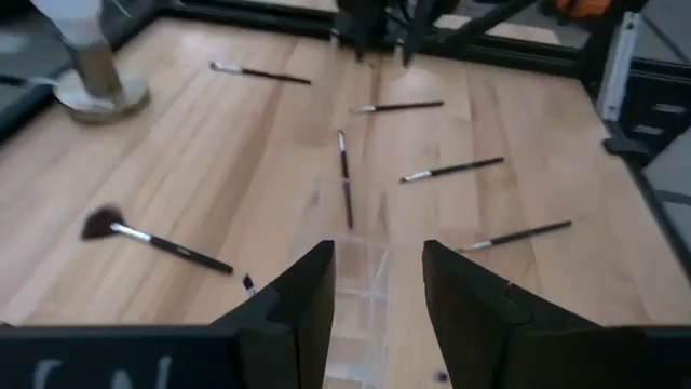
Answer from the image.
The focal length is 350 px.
Judging by depth only, is the surface at (370, 255) nearer to the viewer than the surface at (189, 93)? Yes
Judging by depth only, is the surface at (394, 356) nearer to the viewer than the surface at (272, 195)? Yes
Judging by depth only, is the surface at (401, 246) nearer to the viewer than the surface at (256, 55)? Yes
